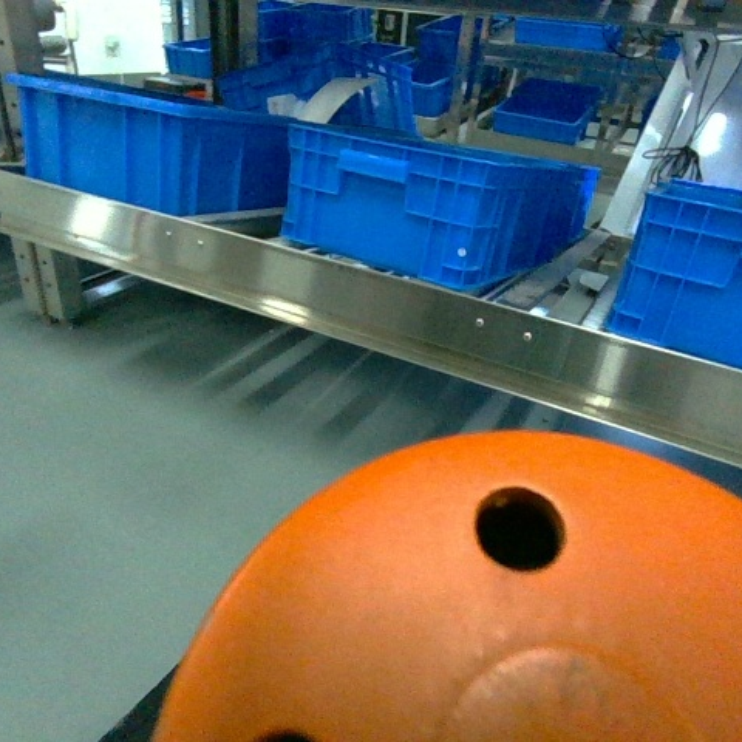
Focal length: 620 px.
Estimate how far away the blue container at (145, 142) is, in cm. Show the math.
Physical size ~ 16.2 cm
Endpoints: (134, 204), (155, 93)
Size in pixels = sqrt((155 - 134)**2 + (204 - 93)**2) = 113 px
Distance = focal length * physical size / size in pixels = 620 * 16.2 / 113 = 88.9 cm
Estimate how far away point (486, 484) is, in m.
0.078
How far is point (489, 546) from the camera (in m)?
0.082
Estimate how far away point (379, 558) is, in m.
0.072
